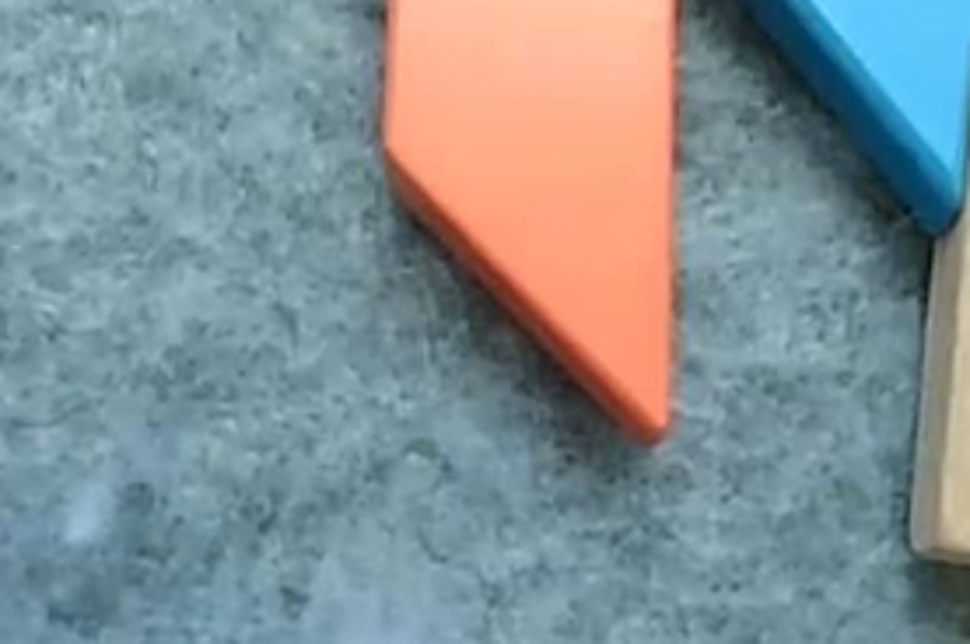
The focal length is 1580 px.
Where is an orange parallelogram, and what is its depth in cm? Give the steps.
Location: (530, 1)
Edges: (390, 45), (674, 45)
Apparent size = 674 − 390 = 284 px
Real size ≈ 2.4 cm
Distance = focal length × real size / apparent size = 1580 × 2.4 / 284 = 13.4 cm
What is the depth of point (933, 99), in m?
0.138
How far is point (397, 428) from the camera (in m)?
0.140
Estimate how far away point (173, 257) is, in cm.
14.2
